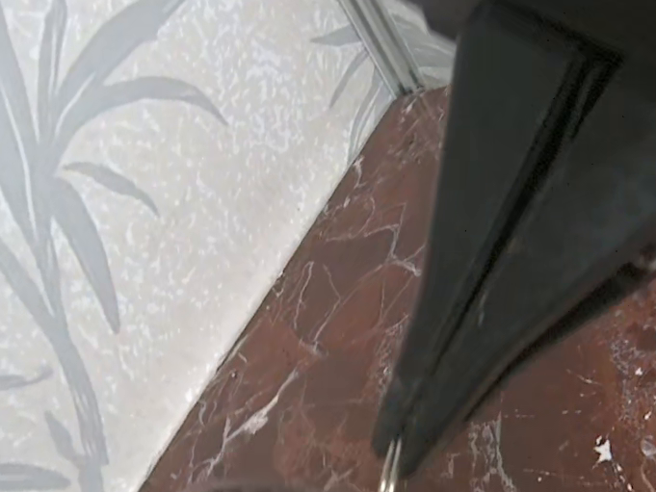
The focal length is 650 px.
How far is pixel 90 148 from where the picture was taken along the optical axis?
618mm

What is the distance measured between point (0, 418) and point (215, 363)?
20.6 centimetres

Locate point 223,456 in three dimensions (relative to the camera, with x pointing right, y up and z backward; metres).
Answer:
(-0.089, -0.169, -0.536)

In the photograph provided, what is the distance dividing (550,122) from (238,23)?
0.676m

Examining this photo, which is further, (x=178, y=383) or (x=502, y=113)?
(x=178, y=383)

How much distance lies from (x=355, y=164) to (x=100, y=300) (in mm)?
323

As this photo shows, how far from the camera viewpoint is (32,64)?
23.22 inches

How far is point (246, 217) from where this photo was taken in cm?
72.7

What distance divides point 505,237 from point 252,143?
2.114 feet

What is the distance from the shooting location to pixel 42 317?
577 millimetres

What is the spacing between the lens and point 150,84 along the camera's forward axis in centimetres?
66.4

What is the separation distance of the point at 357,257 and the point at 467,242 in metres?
0.517

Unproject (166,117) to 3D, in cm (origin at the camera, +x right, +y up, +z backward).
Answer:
(-16.0, 11.5, -67.3)

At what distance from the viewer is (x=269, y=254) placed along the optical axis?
28.65 inches

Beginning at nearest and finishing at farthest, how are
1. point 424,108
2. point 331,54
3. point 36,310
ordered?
point 36,310 → point 424,108 → point 331,54

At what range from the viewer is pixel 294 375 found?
0.558 meters

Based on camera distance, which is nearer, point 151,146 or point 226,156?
point 151,146

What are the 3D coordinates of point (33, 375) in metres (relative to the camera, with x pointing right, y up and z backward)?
(-0.258, -0.109, -0.567)

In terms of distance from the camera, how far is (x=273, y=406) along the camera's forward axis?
545mm

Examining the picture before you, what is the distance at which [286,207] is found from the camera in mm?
762

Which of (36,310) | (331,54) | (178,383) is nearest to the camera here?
(36,310)

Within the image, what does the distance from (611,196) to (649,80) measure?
0.053 feet

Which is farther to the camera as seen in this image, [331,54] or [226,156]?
[331,54]
